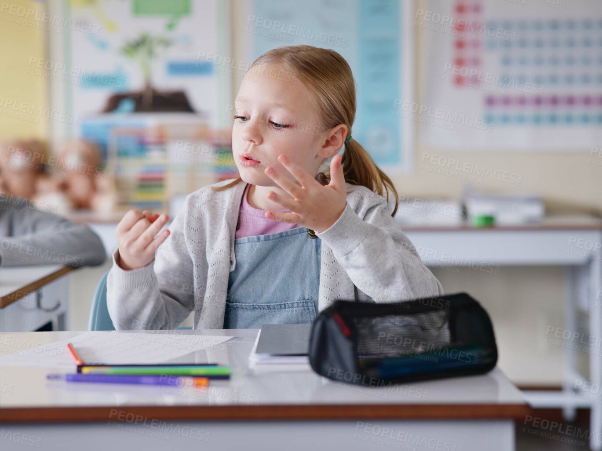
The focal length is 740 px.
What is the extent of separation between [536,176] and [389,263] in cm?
226

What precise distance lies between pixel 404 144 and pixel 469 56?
0.44 meters

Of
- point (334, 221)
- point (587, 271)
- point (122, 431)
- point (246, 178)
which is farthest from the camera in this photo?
point (587, 271)

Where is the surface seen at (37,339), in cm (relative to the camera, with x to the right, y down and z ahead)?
(-37, 16, 103)

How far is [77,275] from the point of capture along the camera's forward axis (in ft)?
10.5

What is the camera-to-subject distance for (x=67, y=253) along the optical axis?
1822 mm

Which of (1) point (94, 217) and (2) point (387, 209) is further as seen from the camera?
(1) point (94, 217)

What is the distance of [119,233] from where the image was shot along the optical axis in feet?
3.53

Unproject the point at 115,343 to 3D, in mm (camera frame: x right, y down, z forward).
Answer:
(-249, 159, 982)

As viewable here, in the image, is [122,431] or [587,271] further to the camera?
[587,271]

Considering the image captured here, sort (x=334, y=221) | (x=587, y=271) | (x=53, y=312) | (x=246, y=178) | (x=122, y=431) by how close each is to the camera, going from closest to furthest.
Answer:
(x=122, y=431) → (x=334, y=221) → (x=246, y=178) → (x=53, y=312) → (x=587, y=271)

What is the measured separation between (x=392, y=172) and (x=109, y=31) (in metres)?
1.34

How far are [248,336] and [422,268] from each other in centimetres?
31

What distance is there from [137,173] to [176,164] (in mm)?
177

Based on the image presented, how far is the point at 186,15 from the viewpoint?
10.1 feet

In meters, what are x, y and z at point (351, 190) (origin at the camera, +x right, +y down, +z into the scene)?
(0.09, -0.06, 1.37)

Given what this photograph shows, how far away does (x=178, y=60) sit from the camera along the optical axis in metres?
3.11

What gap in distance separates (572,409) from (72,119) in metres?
2.37

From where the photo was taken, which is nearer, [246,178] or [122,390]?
[122,390]

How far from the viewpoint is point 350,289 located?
1270mm

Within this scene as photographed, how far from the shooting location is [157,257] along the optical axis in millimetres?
1375

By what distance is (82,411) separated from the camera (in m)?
0.70

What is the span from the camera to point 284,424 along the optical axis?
730 mm
